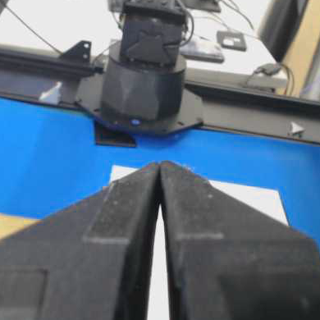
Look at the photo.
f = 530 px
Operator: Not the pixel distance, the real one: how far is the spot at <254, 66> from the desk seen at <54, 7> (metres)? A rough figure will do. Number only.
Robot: 0.52
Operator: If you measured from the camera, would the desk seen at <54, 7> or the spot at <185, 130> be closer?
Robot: spot at <185, 130>
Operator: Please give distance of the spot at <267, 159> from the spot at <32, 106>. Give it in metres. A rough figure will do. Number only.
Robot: 0.35
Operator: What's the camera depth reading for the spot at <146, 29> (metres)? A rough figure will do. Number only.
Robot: 0.69
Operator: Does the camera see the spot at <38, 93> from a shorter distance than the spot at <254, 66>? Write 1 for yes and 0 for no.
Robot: 1
